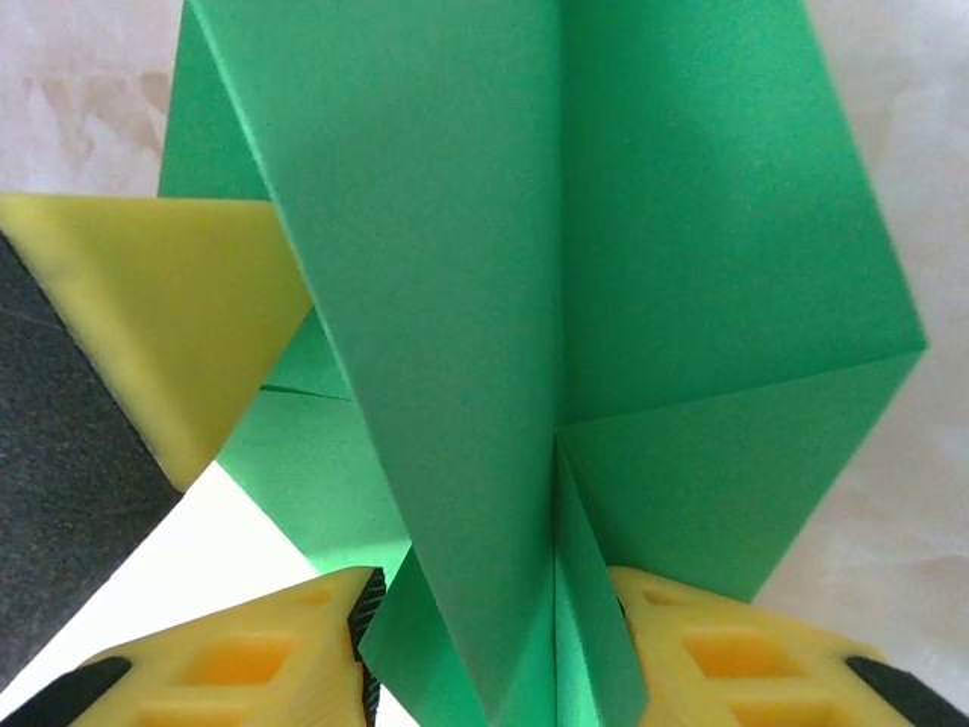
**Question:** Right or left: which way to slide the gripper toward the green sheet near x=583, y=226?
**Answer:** right

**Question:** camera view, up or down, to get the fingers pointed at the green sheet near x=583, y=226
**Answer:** up

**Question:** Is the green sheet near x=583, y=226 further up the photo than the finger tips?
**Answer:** yes

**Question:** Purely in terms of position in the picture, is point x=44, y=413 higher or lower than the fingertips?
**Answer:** higher

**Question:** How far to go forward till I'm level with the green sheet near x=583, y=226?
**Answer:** 1.9 centimetres

